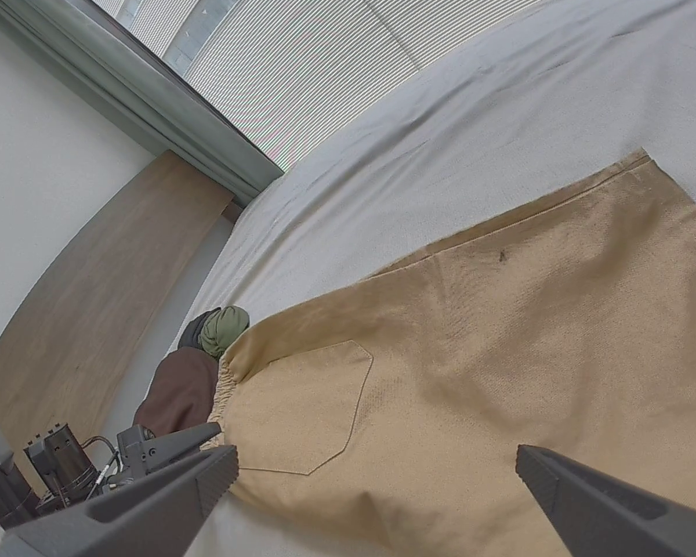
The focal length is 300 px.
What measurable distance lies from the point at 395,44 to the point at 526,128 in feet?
3.210

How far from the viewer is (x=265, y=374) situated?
29.2 cm

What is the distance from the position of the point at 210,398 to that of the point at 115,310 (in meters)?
0.702

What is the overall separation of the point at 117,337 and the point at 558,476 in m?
1.108

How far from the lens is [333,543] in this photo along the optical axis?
0.553ft

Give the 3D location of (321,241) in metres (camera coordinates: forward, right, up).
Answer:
(0.492, -0.043, 0.060)

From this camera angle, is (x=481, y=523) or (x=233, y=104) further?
(x=233, y=104)

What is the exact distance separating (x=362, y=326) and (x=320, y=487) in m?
0.131

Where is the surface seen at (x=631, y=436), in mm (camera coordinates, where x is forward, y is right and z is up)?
(93, 132, -73)

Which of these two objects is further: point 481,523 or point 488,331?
point 488,331

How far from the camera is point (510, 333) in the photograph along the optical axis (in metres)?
0.163

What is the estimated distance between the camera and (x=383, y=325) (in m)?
0.242

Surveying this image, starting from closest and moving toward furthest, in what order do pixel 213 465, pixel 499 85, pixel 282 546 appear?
pixel 213 465, pixel 282 546, pixel 499 85

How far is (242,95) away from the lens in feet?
3.857

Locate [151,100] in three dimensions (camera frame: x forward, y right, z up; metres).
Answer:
(1.041, -0.825, 0.741)

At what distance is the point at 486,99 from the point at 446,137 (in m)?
0.101

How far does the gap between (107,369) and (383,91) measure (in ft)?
4.526

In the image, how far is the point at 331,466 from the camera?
0.165 meters

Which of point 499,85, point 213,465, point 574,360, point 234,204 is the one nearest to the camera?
point 213,465

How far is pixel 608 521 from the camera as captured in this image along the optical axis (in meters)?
0.037

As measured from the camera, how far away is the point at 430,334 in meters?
0.206

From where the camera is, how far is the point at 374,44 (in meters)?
0.979

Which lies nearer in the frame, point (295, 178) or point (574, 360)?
point (574, 360)
